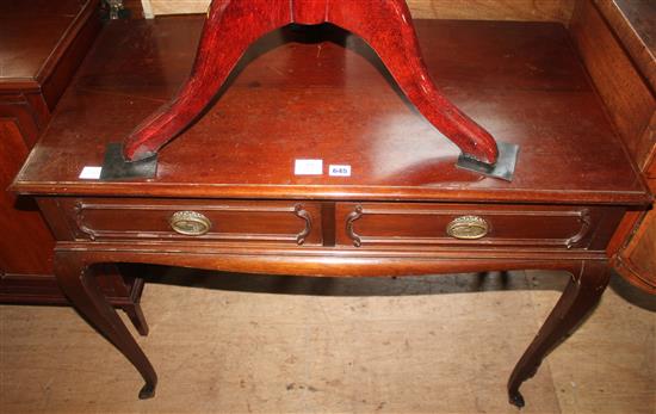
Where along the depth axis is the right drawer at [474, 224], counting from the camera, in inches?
55.7 inches
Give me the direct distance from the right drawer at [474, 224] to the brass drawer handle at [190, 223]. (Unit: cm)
47.9 centimeters
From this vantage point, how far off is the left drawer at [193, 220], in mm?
1428 millimeters
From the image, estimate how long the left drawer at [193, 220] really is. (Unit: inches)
16.9 inches
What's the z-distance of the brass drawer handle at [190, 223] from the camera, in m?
1.440 meters
